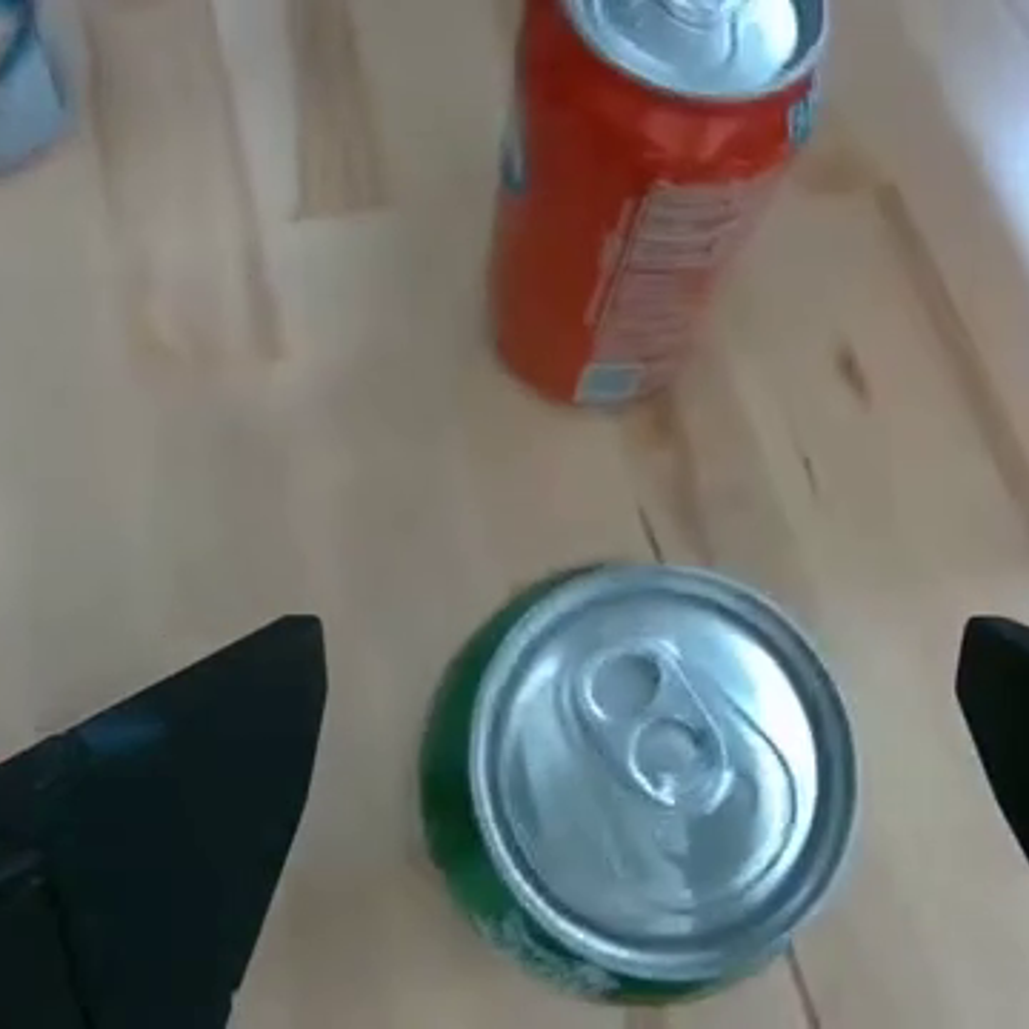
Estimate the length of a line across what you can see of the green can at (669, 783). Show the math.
Actual size ≈ 6.1 cm
Endpoints: (421, 783), (856, 783)
Size in pixels = 856 - 421 = 435 px
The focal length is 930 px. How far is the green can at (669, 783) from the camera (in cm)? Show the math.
Distance = focal length * actual size / size in pixels = 930 * 6.1 / 435 = 13.0 cm
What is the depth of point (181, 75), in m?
0.301
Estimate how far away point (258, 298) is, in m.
0.276
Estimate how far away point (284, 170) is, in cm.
29.4
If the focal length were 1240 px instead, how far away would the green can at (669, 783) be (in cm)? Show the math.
Distance = focal length * actual size / size in pixels = 1240 * 6.1 / 435 = 17.4 cm
